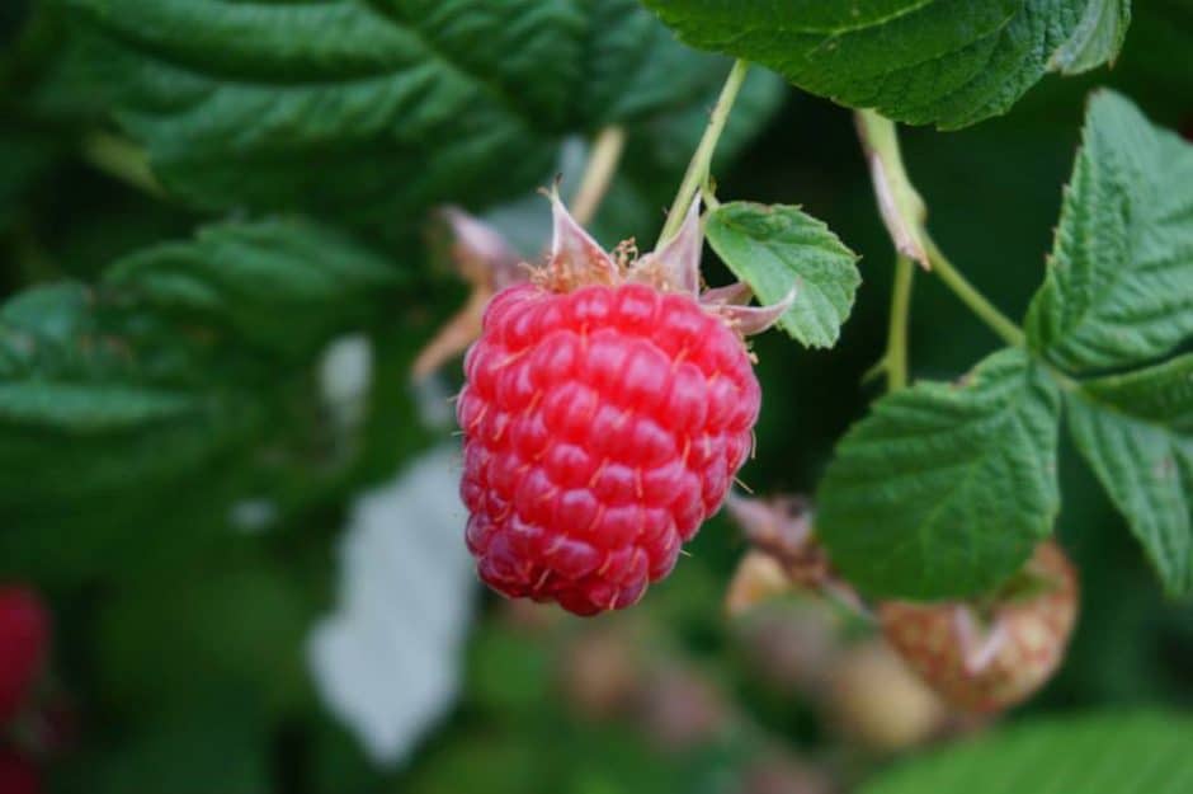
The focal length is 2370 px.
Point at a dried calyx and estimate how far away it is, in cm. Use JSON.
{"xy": [575, 273], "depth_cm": 15.3}
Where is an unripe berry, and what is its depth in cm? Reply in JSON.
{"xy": [991, 638], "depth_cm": 17.9}
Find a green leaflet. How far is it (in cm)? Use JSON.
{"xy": [260, 281], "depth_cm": 19.1}
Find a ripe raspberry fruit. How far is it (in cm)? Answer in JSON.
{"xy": [602, 417], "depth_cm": 14.8}
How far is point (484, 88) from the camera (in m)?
0.19
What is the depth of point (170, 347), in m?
0.20
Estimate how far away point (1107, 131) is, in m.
0.17
